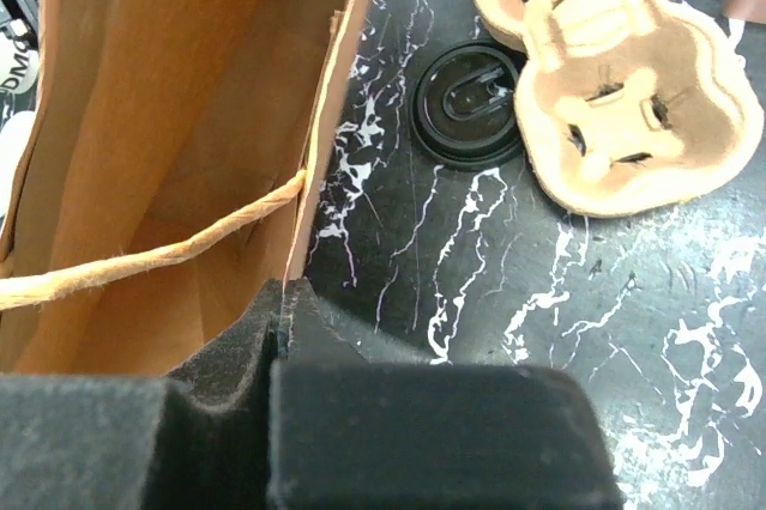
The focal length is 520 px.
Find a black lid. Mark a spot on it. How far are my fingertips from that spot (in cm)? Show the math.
Where the fingertips would meet: pixel (283, 289), depth ~ 14.9 cm
Black lid: pixel (464, 109), depth ~ 34.7 cm
Ahead = object depth - fingertip depth = 34.7 - 14.9 = 19.8 cm
Right of the fingertips ~ 11.0 cm
Down from the fingertips ~ -9.7 cm
Distance = sqrt(ahead**2 + right**2 + down**2) = sqrt(19.8**2 + 11.0**2 + (-9.7)**2) = 24.6 cm
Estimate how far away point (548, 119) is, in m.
0.29
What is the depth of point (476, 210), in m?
0.37
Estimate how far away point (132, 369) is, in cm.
24.5
